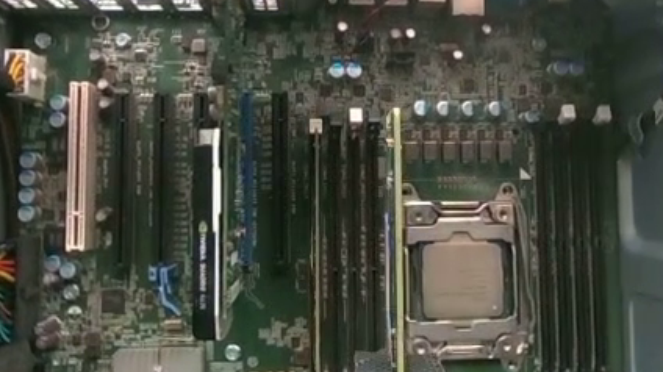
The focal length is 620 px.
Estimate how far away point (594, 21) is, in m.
0.355
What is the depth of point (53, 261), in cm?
31.1
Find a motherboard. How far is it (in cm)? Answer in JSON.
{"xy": [208, 175], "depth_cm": 26.0}
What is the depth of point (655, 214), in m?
0.318
